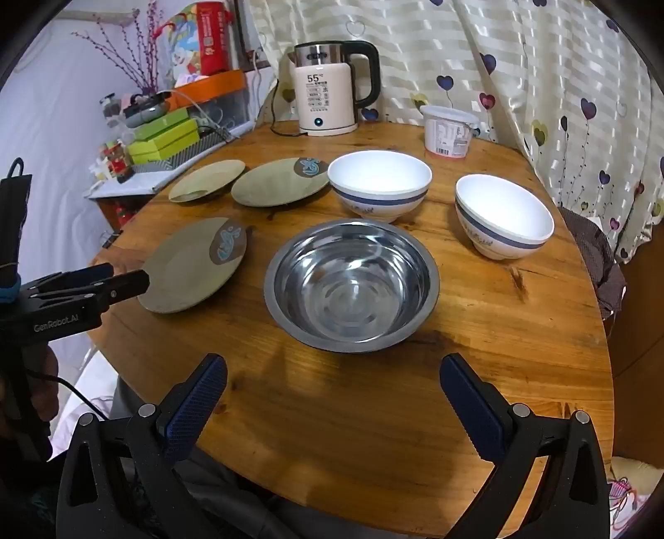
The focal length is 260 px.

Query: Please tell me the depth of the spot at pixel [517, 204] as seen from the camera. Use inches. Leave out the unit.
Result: 8.7
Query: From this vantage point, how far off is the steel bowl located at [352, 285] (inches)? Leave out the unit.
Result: 8.7
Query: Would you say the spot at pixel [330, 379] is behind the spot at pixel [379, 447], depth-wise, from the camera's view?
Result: yes
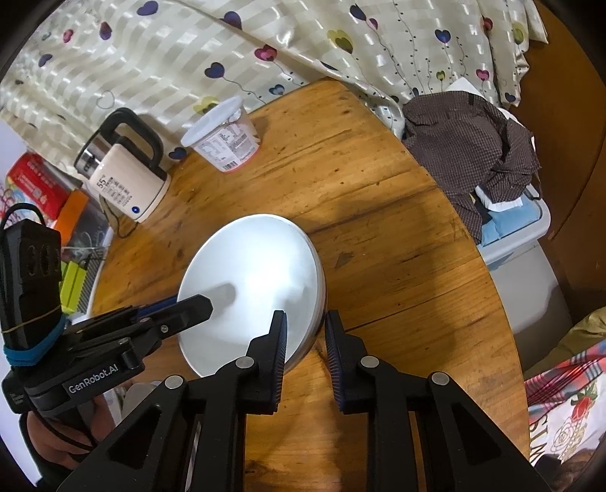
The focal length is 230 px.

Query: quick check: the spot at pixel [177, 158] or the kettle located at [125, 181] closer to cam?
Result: kettle located at [125, 181]
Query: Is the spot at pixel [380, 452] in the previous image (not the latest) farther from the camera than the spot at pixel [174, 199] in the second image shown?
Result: no
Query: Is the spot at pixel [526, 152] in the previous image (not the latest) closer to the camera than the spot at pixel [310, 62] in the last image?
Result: no
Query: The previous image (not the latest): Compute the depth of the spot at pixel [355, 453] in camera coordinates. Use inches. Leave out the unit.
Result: 5.4
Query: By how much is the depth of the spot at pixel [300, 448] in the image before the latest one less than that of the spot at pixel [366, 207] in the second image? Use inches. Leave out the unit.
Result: 2.5
